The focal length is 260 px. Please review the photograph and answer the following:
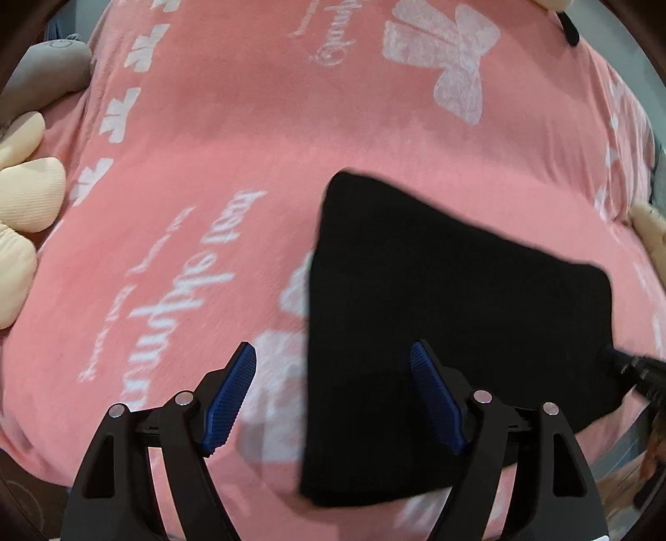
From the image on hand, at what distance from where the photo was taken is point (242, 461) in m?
0.117

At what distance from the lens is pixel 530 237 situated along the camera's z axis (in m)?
0.271

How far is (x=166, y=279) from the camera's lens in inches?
7.16

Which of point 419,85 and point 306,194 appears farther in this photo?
point 419,85

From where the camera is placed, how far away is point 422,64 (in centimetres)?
30.5

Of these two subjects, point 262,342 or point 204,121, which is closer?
point 262,342

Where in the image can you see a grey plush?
[50,67]

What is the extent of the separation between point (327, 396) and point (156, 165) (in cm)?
41.0

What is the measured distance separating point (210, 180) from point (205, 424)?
0.972ft

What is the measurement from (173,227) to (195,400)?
0.211 meters

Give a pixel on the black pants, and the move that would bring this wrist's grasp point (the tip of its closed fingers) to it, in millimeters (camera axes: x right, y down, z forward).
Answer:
(450, 308), offset (87, -12, 48)

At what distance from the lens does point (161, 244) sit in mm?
204

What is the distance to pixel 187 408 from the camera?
64mm

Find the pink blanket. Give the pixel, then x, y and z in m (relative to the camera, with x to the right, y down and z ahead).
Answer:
[250, 146], at (-0.130, -0.205, 0.347)

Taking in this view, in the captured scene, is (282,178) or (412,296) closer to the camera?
(412,296)

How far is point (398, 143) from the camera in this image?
1.221ft

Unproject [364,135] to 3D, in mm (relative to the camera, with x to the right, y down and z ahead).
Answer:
(47, -229, 367)

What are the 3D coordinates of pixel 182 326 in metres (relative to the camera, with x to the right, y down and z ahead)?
(-0.109, 0.035, 0.160)

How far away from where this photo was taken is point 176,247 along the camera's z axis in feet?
0.668

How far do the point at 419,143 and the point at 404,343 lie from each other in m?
0.356
